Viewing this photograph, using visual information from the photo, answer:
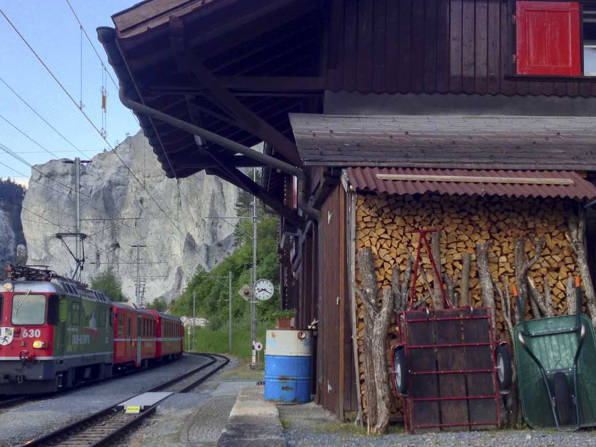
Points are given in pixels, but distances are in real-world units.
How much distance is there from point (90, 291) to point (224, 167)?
9005mm

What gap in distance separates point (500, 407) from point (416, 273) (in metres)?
1.56

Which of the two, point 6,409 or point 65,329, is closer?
point 6,409

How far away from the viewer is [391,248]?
8666mm

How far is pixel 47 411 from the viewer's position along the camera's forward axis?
15.2 metres

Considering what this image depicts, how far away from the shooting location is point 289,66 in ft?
42.0

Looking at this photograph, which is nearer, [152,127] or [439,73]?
[439,73]

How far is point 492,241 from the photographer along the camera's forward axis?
28.9 feet

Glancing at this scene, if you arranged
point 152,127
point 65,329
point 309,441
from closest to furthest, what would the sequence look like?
point 309,441
point 152,127
point 65,329

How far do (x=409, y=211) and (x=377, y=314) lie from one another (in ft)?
3.82

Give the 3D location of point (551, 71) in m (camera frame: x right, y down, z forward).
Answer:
(3.28, -1.96, 10.79)

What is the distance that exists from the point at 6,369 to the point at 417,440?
42.5ft

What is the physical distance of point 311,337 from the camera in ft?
38.5

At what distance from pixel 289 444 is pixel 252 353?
26.3 m

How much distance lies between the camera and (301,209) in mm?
13889

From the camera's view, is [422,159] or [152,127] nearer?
[422,159]

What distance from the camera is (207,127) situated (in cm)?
1437

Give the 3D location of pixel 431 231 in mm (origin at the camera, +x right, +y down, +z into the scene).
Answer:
(1385, 86, 8660)

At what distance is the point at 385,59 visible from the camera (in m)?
10.7

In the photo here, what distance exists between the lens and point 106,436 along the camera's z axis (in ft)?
35.4

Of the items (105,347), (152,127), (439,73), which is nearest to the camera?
(439,73)

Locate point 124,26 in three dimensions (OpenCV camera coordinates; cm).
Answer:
(-202, -229, 963)

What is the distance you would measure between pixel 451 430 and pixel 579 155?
3.51m
